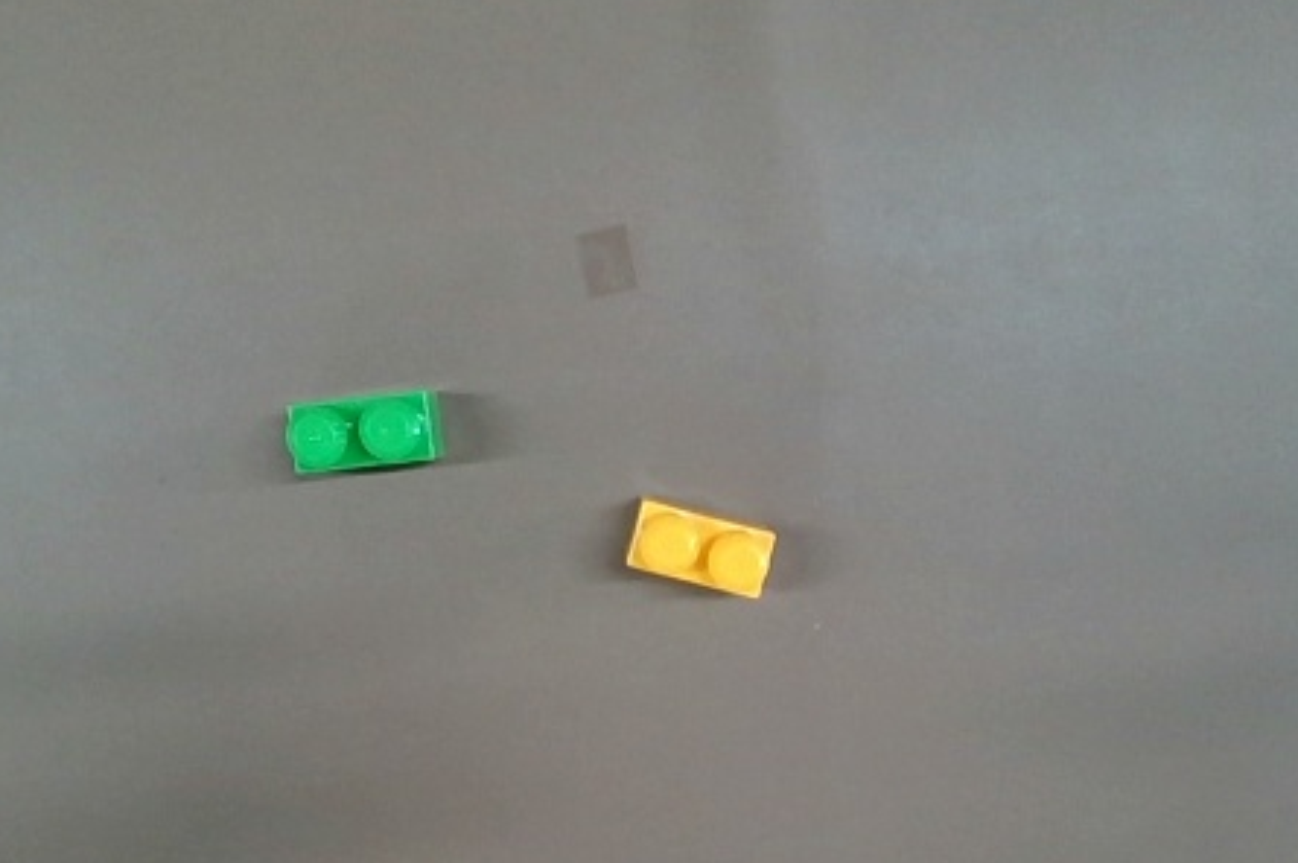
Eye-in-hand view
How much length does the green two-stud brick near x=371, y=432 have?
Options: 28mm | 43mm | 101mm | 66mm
66mm
